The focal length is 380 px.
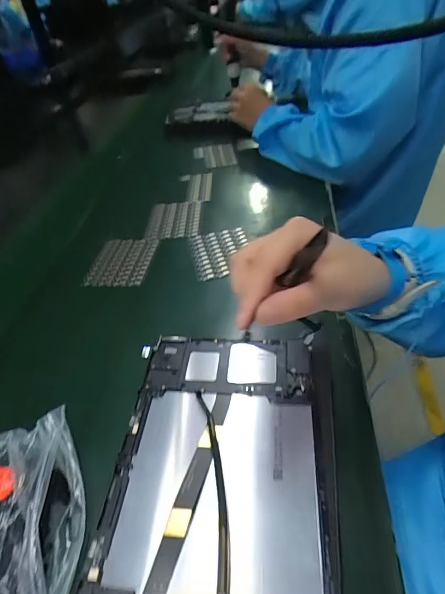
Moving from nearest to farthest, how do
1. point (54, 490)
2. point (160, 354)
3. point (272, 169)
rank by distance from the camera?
point (54, 490) < point (160, 354) < point (272, 169)

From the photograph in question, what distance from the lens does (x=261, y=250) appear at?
23.4 cm

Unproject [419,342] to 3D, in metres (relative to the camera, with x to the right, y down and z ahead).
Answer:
(0.169, 0.039, 0.325)

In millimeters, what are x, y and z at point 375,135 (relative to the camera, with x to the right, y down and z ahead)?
(207, -219, 514)

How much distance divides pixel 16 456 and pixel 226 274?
0.28 m

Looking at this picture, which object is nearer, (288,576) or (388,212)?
(288,576)

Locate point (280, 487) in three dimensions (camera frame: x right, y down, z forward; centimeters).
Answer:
(3.9, 12.9, 25.5)

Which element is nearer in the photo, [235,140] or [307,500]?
[307,500]

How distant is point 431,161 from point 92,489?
0.79 metres

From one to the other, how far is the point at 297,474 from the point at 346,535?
148 mm

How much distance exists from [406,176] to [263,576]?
64.0 cm

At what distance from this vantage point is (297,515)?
0.24 meters

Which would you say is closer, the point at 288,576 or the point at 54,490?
the point at 288,576

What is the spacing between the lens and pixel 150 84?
109.6cm

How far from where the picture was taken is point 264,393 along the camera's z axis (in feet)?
1.03

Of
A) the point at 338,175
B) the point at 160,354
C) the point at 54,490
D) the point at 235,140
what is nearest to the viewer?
the point at 54,490

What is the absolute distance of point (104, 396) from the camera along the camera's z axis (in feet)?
2.01

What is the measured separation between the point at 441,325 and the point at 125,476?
0.28 metres

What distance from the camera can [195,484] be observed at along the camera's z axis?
26.1cm

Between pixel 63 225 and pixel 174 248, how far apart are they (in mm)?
712

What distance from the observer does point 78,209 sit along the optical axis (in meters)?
1.04

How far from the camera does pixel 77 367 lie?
60.0cm

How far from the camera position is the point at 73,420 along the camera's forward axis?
0.61 meters
